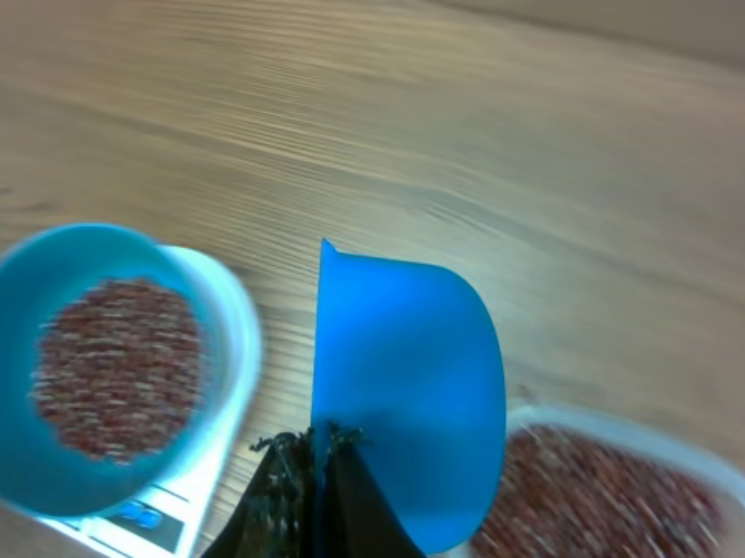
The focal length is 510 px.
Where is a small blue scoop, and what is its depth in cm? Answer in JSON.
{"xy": [408, 366], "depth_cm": 10.2}
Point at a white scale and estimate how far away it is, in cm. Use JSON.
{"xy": [152, 529], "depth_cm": 34.6}
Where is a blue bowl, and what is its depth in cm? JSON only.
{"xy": [59, 485], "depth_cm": 30.4}
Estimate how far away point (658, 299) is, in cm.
33.9
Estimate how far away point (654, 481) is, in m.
0.288
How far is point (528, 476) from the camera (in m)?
0.289
